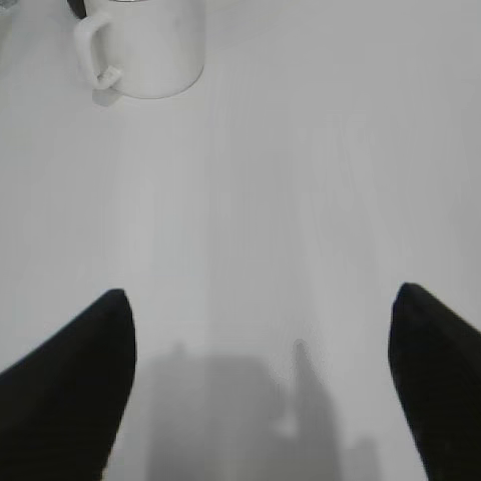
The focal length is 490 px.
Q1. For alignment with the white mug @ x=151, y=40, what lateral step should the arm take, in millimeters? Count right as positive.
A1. -79

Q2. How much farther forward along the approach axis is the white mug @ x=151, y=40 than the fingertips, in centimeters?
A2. 29.0

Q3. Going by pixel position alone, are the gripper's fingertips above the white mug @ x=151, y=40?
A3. no

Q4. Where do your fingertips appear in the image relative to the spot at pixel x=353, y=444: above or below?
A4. above

